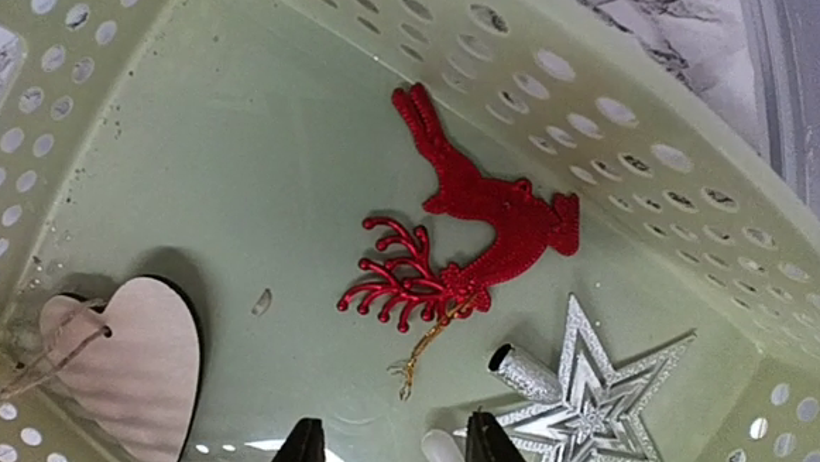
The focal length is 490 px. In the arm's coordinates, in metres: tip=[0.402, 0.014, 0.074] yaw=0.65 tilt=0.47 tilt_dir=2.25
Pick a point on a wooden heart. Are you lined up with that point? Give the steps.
Wooden heart: at (134, 379)
Going straight down, the gripper lands at: (397, 356)
Gap right in the image ≈ -0.093 m
Gap up in the image ≈ -0.011 m
Image right, in the arm's axes = (cos(yaw), sin(yaw)) = (cos(0.65), sin(0.65)) = (0.796, 0.605)
Image up, in the arm's axes = (-sin(yaw), cos(yaw)) = (-0.605, 0.796)
Move = gap right · image right + gap up · image up = -0.093 · (0.796, 0.605) + (-0.011) · (-0.605, 0.796) = (-0.067, -0.065) m
Goal = tip + move = (0.402, 0.014) + (-0.067, -0.065) = (0.335, -0.051) m
Distance to move = √((-0.067)² + (-0.065)²) = 0.093 m
Lined up (within 0.02 m)? 0.093 ≥ 0.02, so no
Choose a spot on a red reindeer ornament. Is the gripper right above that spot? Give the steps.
Red reindeer ornament: at (532, 225)
Going straight down, the gripper lands at: (397, 356)
Gap right in the image ≈ 0.043 m
Gap up in the image ≈ 0.042 m
Image right, in the arm's axes = (cos(yaw), sin(yaw)) = (cos(0.65), sin(0.65)) = (0.796, 0.605)
Image up, in the arm's axes = (-sin(yaw), cos(yaw)) = (-0.605, 0.796)
Move = gap right · image right + gap up · image up = 0.043 · (0.796, 0.605) + 0.042 · (-0.605, 0.796) = (0.009, 0.059) m
Goal = tip + move = (0.402, 0.014) + (0.009, 0.059) = (0.411, 0.073) m
Distance to move = √(0.009² + 0.059²) = 0.060 m
Lined up (within 0.02 m)? 0.060 ≥ 0.02, so no
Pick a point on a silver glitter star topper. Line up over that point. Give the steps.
Silver glitter star topper: at (582, 423)
Going straight down, the gripper lands at: (397, 356)
Gap right in the image ≈ 0.065 m
Gap up in the image ≈ -0.029 m
Image right, in the arm's axes = (cos(yaw), sin(yaw)) = (cos(0.65), sin(0.65)) = (0.796, 0.605)
Image up, in the arm's axes = (-sin(yaw), cos(yaw)) = (-0.605, 0.796)
Move = gap right · image right + gap up · image up = 0.065 · (0.796, 0.605) + (-0.029) · (-0.605, 0.796) = (0.069, 0.016) m
Goal = tip + move = (0.402, 0.014) + (0.069, 0.016) = (0.471, 0.030) m
Distance to move = √(0.069² + 0.016²) = 0.071 m
Lined up before moving (within 0.02 m)? 0.071 ≥ 0.02, so no
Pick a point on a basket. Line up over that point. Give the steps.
Basket: at (222, 19)
Going straight down, the gripper lands at: (397, 356)
Gap right in the image ≈ -0.058 m
Gap up in the image ≈ 0.113 m
Image right, in the arm's axes = (cos(yaw), sin(yaw)) = (cos(0.65), sin(0.65)) = (0.796, 0.605)
Image up, in the arm's axes = (-sin(yaw), cos(yaw)) = (-0.605, 0.796)
Move = gap right · image right + gap up · image up = -0.058 · (0.796, 0.605) + 0.113 · (-0.605, 0.796) = (-0.115, 0.055) m
Goal = tip + move = (0.402, 0.014) + (-0.115, 0.055) = (0.287, 0.069) m
Distance to move = √((-0.115)² + 0.055²) = 0.127 m
Lined up before moving (within 0.02 m)? 0.127 ≥ 0.02, so no
